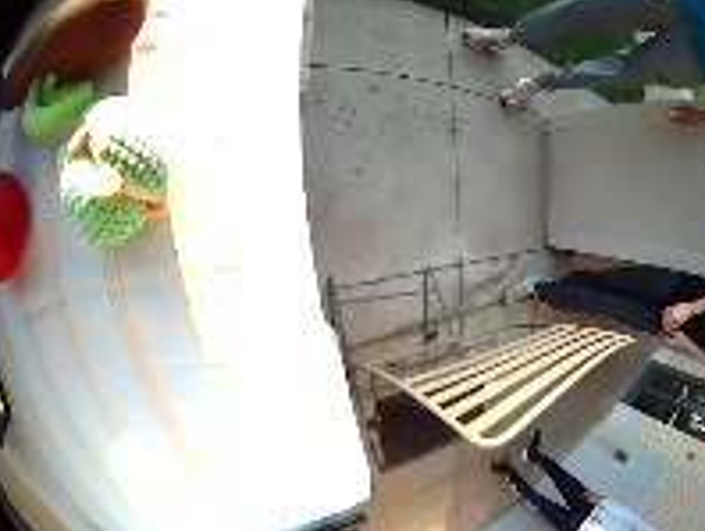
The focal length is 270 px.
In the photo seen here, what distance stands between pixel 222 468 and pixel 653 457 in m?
4.23

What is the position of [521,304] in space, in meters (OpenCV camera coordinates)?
(0.957, 0.229, 1.331)

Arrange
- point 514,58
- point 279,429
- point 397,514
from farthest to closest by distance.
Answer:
point 397,514, point 514,58, point 279,429

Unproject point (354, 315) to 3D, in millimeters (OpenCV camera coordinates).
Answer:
(3, 194, 1060)

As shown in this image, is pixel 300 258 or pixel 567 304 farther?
pixel 567 304

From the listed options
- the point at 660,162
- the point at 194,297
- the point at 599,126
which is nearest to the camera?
the point at 194,297

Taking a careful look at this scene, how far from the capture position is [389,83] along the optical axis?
954 millimetres

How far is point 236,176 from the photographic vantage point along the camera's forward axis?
19.3 cm

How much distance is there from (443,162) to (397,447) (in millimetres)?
1062

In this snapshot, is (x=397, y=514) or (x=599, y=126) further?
(x=397, y=514)

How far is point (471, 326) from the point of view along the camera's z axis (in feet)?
4.05

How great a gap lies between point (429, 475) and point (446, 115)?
6.609ft

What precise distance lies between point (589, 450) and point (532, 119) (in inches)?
147.24

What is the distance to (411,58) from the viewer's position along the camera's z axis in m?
0.95

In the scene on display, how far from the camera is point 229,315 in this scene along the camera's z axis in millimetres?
205

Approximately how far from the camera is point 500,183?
1164 mm

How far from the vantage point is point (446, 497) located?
1475 millimetres

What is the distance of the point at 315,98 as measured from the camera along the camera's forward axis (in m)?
0.90

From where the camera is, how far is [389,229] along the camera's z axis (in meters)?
1.05

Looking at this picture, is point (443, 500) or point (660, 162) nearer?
point (660, 162)

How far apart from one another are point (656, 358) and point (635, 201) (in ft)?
17.22

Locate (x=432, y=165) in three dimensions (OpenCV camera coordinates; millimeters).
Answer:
(314, -421, 1054)

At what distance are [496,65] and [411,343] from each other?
1472 mm
